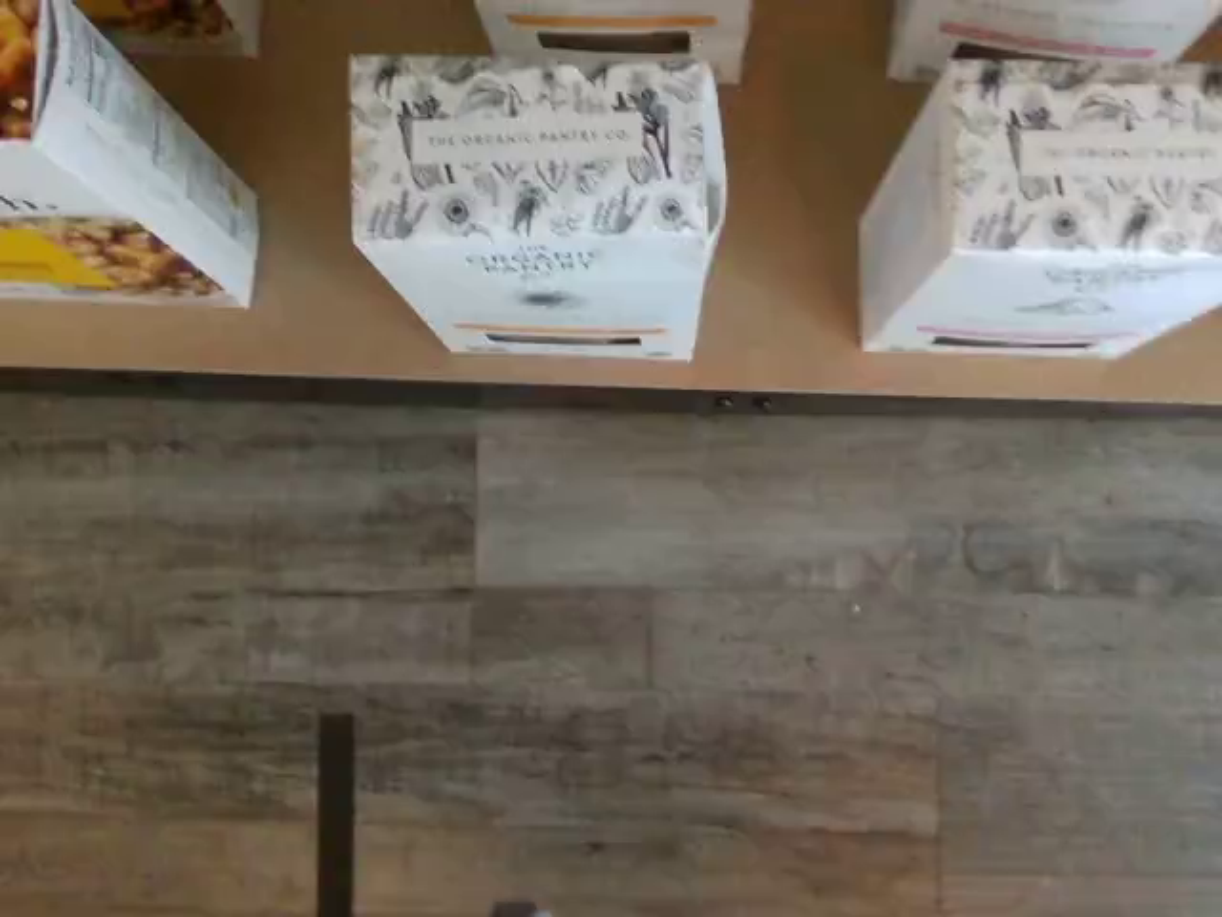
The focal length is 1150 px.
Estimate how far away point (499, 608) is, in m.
0.62
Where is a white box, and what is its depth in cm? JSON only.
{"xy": [541, 205], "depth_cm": 38.0}
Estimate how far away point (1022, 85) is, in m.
0.38
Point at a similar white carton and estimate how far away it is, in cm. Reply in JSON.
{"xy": [663, 39], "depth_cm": 52.9}
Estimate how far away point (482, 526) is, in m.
0.63
